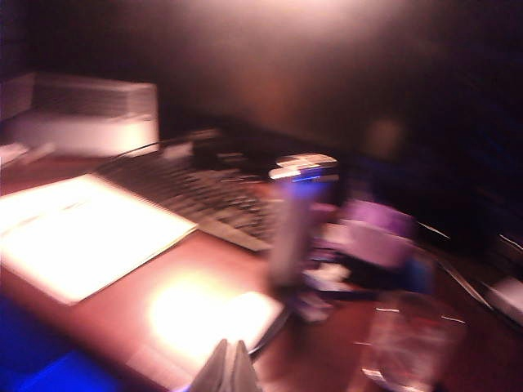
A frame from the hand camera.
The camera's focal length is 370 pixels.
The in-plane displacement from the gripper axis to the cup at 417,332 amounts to 17cm right and 25cm down.
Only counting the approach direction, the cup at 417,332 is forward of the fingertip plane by 22cm.
